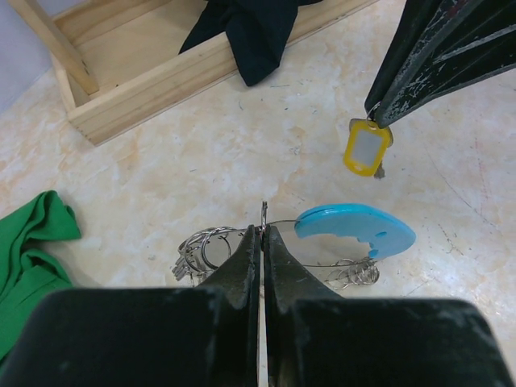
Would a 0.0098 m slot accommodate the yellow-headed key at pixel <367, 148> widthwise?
No

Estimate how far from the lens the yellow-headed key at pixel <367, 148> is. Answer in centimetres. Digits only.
16.8

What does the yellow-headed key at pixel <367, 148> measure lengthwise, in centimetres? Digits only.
3.1

